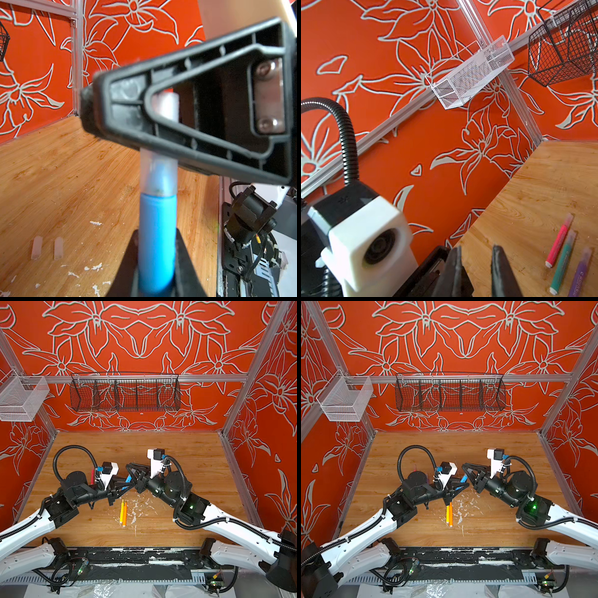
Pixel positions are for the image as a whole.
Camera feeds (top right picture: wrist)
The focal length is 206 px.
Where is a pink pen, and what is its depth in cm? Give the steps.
Position in the image: (558, 240)
Edges: (547, 267), (570, 214)
Size in pixels = √((570 - 547)² + (267 - 214)²) = 58 px
True size ≈ 13.7 cm
Distance = focal length × true size / size in pixels = 206 × 13.7 / 58 = 48.7 cm
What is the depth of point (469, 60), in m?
0.623
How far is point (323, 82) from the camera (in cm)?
55.6
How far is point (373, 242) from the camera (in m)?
0.107
